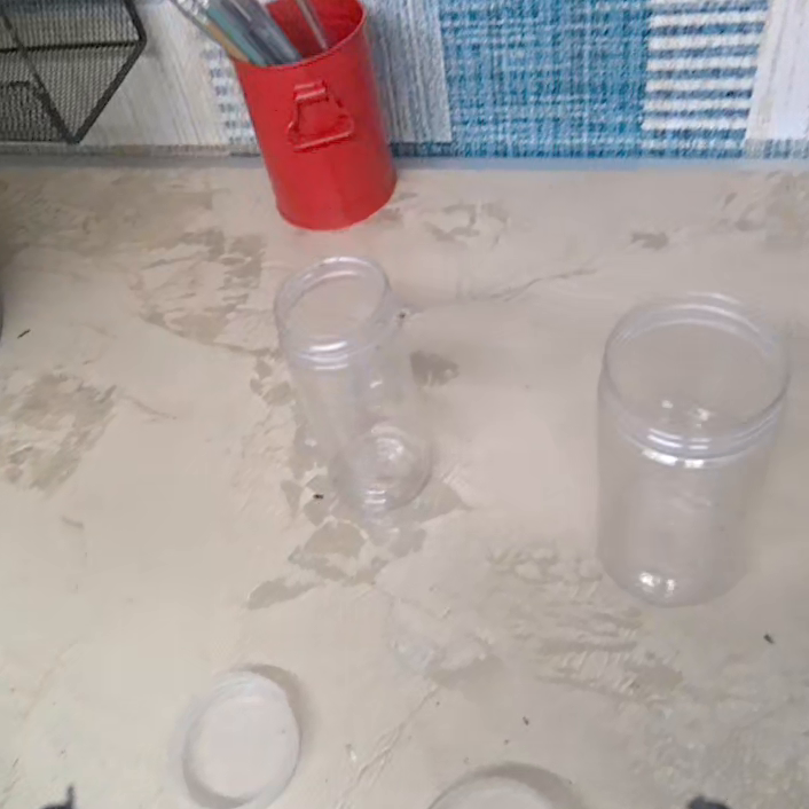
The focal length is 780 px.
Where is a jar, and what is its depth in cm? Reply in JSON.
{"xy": [696, 368], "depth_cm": 27.4}
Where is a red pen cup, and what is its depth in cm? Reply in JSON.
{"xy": [314, 101], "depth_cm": 48.4}
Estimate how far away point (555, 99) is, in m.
0.561
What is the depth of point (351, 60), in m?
0.482
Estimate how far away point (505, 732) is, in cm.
32.7
